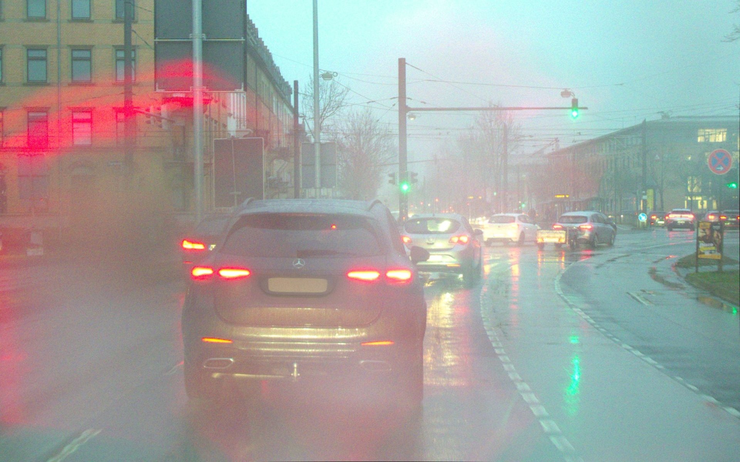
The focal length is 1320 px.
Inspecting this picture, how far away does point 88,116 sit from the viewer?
235 feet

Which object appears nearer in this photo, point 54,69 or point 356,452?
point 356,452

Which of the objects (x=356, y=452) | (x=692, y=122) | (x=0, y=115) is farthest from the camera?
(x=0, y=115)

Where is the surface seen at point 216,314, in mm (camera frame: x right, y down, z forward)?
(-1063, 621, 9314)

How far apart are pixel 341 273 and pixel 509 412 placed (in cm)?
154

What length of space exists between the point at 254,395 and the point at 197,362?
46 centimetres

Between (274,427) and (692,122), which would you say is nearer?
(274,427)

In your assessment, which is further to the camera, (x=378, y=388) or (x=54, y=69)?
(x=54, y=69)

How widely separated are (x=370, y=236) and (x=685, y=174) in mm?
22592

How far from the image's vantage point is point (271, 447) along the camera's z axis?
9227 mm

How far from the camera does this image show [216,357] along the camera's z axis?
926 centimetres

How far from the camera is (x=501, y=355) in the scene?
9.18m

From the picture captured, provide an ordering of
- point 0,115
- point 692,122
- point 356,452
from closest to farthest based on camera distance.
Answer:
point 356,452 < point 692,122 < point 0,115

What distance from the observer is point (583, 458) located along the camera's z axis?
856cm

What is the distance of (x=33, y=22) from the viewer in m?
71.1

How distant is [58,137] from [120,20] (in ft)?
23.3

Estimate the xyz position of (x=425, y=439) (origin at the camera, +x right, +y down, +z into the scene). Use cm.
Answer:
(40, 147, 917)

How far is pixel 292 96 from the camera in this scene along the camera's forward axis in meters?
9.26

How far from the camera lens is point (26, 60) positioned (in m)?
70.9

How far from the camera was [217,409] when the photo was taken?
9226mm

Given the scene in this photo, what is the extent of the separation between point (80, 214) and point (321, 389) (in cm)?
6423

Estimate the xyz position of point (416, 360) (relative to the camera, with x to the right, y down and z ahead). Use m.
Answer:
(0.34, 0.93, 9.24)

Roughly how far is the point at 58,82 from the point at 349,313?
64816 mm
